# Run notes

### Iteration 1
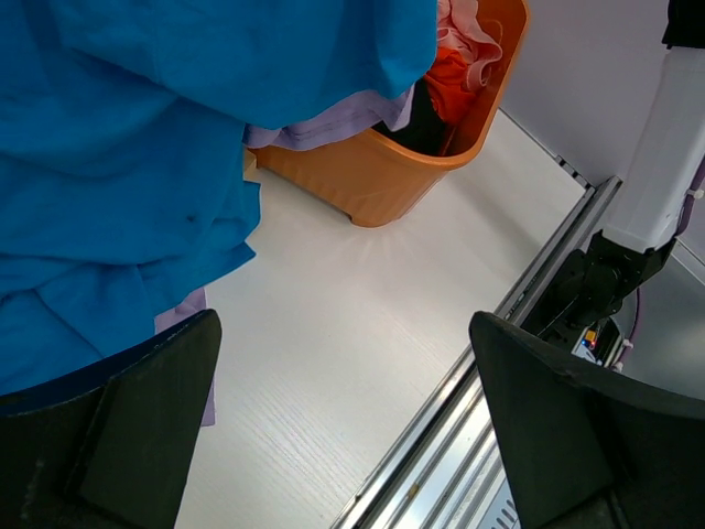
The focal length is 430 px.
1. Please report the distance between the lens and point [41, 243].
about 12.4 inches
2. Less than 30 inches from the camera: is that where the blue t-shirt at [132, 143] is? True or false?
true

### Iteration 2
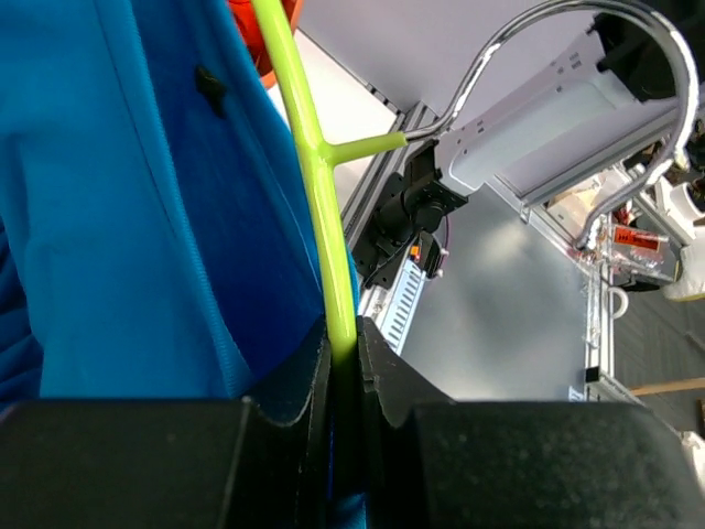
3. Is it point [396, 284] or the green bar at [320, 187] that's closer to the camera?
the green bar at [320, 187]
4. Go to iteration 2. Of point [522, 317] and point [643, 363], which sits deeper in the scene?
point [643, 363]
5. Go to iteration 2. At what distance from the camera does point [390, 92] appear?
about 31.1 inches
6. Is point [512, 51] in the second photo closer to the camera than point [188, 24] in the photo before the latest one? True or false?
false
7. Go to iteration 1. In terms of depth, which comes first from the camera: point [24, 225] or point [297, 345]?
point [24, 225]
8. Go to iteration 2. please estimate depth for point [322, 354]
about 4.2 inches
